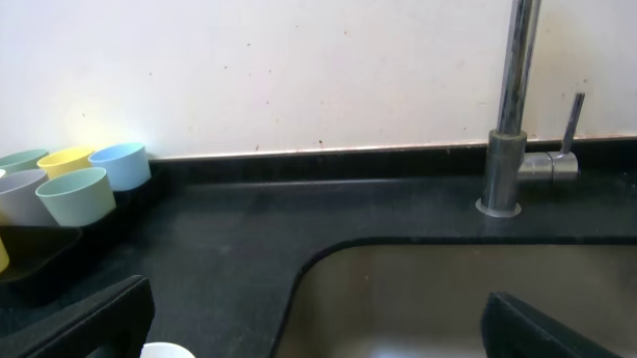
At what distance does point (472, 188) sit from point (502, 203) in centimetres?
5.7

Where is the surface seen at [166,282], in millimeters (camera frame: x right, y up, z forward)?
(-159, -109, 353)

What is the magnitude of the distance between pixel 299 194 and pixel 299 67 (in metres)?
0.18

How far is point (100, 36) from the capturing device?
0.50 metres

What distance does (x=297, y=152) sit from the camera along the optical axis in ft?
1.70

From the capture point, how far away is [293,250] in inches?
14.58

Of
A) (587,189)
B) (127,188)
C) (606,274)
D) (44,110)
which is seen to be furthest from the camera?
(44,110)

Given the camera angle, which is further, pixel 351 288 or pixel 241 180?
pixel 241 180

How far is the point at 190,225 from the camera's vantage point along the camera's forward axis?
1.457ft

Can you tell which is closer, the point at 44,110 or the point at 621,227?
the point at 621,227

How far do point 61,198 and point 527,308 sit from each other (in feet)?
1.50

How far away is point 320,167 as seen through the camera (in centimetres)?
50.8

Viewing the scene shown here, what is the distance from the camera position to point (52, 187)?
0.42 m

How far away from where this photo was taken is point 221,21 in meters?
0.46

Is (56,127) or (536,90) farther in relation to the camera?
(56,127)

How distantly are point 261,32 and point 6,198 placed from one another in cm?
37.6

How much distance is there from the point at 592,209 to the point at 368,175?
0.26 m

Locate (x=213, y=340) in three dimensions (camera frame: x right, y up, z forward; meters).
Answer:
(-0.088, -0.135, 0.281)

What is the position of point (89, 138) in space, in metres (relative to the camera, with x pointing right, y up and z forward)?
(-0.389, 0.069, 0.575)

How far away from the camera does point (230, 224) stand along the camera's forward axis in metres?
0.43

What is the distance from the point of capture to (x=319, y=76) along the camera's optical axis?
1.568 feet

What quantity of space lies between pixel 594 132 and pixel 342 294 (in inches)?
16.31

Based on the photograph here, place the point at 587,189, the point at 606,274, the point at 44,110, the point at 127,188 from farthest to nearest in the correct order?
the point at 44,110, the point at 127,188, the point at 587,189, the point at 606,274
